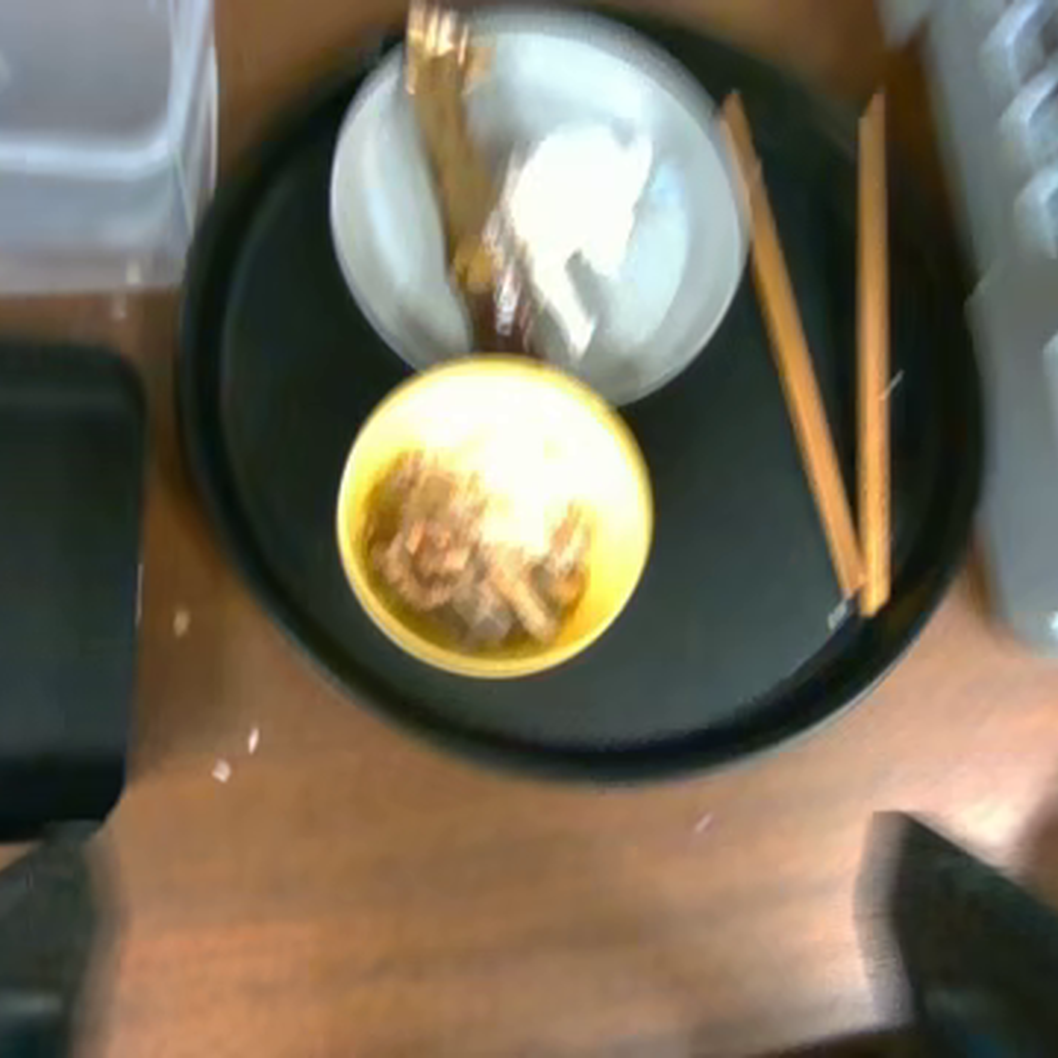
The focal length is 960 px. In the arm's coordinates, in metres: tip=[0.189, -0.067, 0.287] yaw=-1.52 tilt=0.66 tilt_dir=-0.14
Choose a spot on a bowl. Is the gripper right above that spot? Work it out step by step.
Bowl: pixel (498, 515)
Spot straight below the gripper: (384, 750)
Gap right in the image ≈ 0.043 m
Gap up in the image ≈ 0.097 m
Image right, in the arm's axes = (cos(yaw), sin(yaw)) = (cos(-1.52), sin(-1.52)) = (0.051, -0.999)
Image up, in the arm's axes = (-sin(yaw), cos(yaw)) = (0.999, 0.051)
Move = gap right × image right + gap up × image up = 0.043 × (0.051, -0.999) + 0.097 × (0.999, 0.051) = (0.099, -0.038) m
Target = tip + move = (0.189, -0.067) + (0.099, -0.038) = (0.288, -0.105) m
Length of the move = √(0.099² + (-0.038)²) = 0.106 m
Lined up (within 0.02 m)? 0.106 ≥ 0.02, so no
